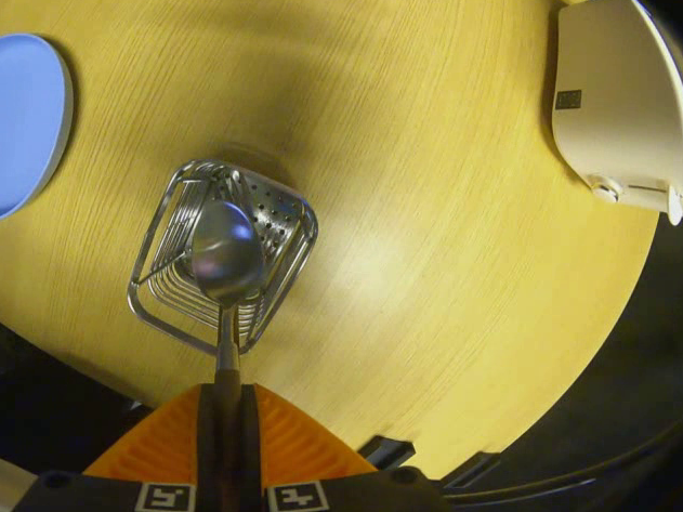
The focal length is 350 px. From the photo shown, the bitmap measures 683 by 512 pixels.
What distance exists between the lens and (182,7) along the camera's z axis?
20.6 centimetres

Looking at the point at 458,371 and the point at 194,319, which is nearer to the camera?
the point at 194,319

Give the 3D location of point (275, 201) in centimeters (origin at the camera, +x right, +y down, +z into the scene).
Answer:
(-4.3, -4.2, 23.2)

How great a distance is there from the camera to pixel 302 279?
10.35 inches

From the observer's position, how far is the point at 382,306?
27.5 centimetres

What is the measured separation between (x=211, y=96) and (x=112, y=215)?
137 millimetres

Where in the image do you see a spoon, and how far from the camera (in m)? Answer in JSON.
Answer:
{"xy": [225, 258], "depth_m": 0.150}

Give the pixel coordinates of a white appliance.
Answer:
[622,113]

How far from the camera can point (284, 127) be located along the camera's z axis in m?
0.239

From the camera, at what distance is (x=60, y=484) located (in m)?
0.046

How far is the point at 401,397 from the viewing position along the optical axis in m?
0.298

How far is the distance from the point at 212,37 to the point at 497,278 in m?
0.322

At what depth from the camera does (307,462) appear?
8.4 centimetres

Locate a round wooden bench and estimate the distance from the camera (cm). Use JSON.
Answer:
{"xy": [396, 173], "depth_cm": 25.6}

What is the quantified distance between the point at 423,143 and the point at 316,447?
0.784 ft

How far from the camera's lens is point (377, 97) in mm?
243

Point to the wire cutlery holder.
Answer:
[278, 226]

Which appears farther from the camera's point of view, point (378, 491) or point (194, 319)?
point (194, 319)

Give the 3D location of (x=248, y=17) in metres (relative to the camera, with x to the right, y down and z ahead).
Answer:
(-0.056, -0.219, 0.217)

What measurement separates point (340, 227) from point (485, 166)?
13.5 centimetres

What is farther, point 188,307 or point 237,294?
point 188,307
